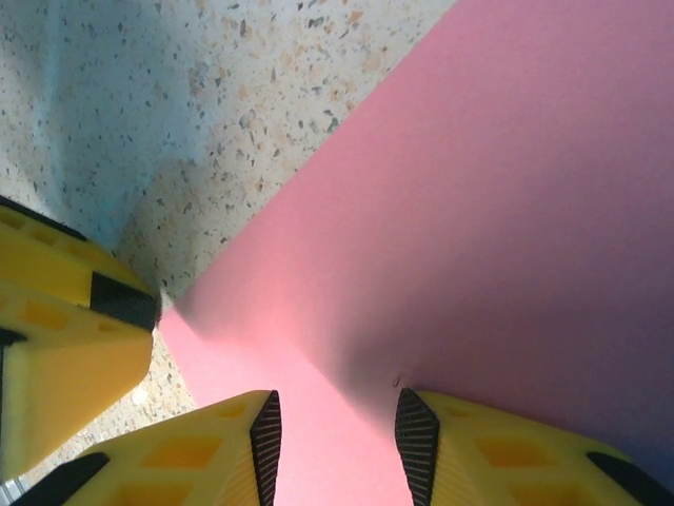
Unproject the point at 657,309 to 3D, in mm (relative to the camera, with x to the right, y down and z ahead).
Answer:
(50, 8, 64)

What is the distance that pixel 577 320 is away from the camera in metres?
0.071

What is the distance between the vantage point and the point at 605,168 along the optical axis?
0.213 ft

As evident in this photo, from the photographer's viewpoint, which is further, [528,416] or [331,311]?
[331,311]

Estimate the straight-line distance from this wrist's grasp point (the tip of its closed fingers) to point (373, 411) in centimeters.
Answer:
0.8

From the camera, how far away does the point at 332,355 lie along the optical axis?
102 millimetres

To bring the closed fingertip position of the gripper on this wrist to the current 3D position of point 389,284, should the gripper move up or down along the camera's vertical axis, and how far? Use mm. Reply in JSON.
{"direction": "up", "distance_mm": 29}

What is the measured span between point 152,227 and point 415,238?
0.092 meters

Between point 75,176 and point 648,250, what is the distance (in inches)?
7.05

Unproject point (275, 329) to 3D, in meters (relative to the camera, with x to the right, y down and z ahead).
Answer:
(-0.017, 0.019, 0.111)

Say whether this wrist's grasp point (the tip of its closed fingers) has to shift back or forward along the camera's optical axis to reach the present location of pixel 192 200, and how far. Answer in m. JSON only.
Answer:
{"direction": "forward", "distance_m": 0.028}

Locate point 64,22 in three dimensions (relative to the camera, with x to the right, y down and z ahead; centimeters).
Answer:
(-9.6, -8.2, 14.3)

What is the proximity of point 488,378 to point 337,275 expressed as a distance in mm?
39

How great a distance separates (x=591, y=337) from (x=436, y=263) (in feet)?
0.097

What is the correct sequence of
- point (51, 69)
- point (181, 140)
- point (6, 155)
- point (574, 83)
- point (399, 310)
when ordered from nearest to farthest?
point (574, 83) < point (399, 310) < point (181, 140) < point (51, 69) < point (6, 155)

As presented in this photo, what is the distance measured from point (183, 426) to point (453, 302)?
2.17 inches

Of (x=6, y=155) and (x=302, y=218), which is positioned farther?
(x=6, y=155)

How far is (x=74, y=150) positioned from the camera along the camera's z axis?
0.507 ft

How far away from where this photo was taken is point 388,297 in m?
0.090

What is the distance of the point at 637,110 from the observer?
6.1 cm

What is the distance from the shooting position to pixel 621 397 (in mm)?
69

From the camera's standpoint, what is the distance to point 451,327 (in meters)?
0.083

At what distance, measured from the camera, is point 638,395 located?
6.8 centimetres

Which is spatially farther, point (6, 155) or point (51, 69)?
point (6, 155)

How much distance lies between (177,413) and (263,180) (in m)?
0.093

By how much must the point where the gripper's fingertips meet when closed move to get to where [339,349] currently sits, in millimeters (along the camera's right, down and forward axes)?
(-1, -12, 7)

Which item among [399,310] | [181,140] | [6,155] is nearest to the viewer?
[399,310]
